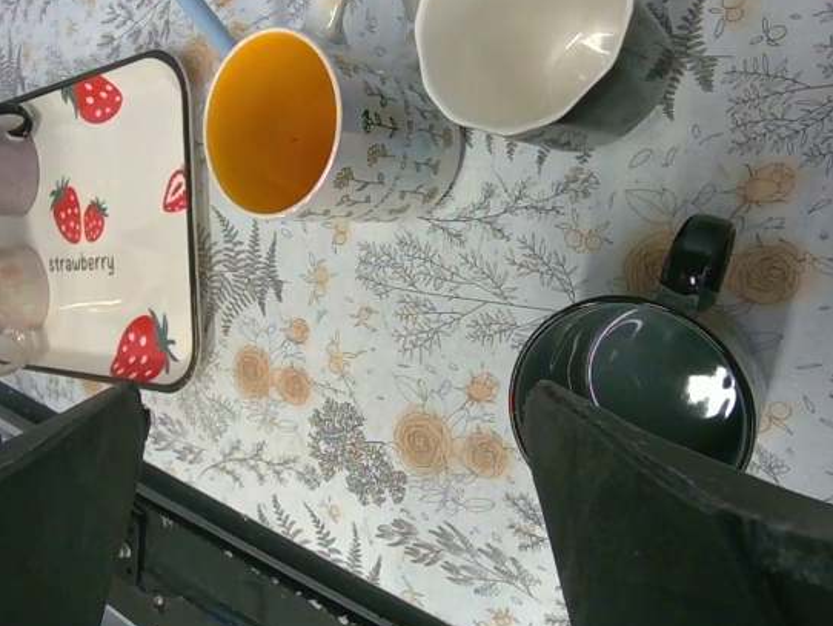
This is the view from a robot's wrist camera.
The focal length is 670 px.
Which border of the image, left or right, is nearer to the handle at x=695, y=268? right
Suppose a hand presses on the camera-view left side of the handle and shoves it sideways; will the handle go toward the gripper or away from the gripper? away from the gripper
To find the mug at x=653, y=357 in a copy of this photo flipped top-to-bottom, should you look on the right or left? right
